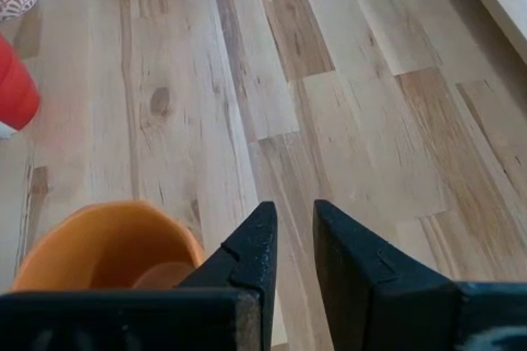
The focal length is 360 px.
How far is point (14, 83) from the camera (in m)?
0.279
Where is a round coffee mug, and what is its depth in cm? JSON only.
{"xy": [118, 247], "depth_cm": 19.9}
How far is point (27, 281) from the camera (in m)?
0.157
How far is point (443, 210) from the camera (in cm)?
24.4
